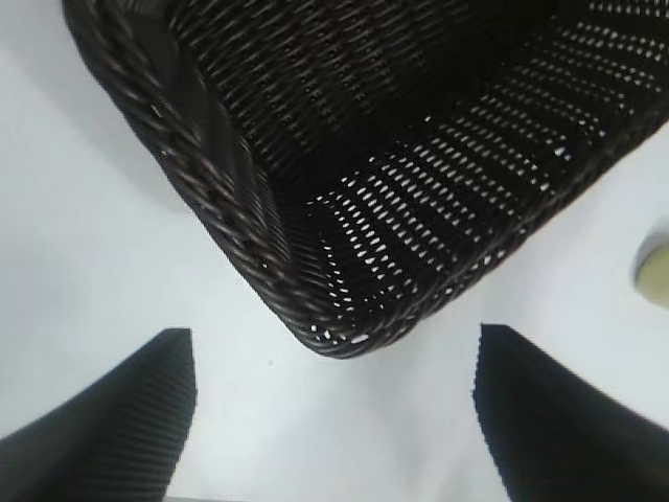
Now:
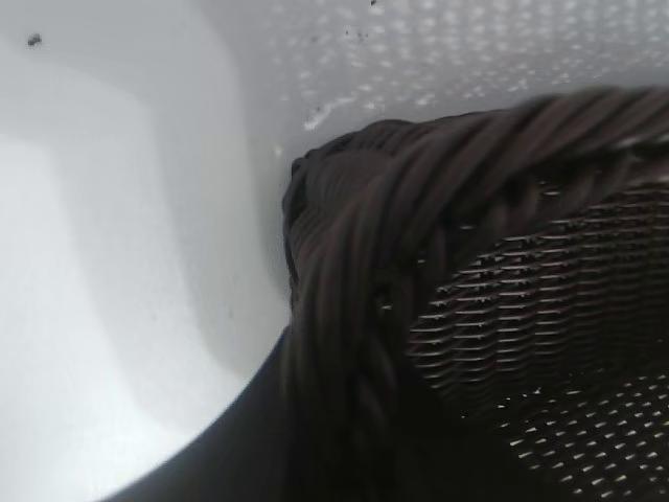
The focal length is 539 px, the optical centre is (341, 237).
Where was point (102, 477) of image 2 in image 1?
[142, 285]
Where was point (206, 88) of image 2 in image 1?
out of view
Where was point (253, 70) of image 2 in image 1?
out of view
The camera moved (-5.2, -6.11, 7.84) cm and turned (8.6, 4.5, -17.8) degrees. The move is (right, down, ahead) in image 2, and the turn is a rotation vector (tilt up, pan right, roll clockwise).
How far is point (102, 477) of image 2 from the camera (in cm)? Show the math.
In image 1: (142, 285)
Lens distortion: small
With the camera's turn undone = (142, 285) rotated by (-8.6, -4.5, 17.8) degrees = (71, 296)
Disparity in y = 296 - 477 = -181 px
Pixels from centre = 296 - 237 = 59 px
Depth = (focal length · move down - pixels from centre · move ahead) / disparity = (539 · (-6.11) - 59 · 7.84) / (-181) = (-3293.29 - 462.56) / (-181) = -3755.85 / (-181) = 20.8 cm
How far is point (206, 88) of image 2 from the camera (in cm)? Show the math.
In image 1: out of view, so can't triangulate
Estimated depth ≈ 17.3 cm
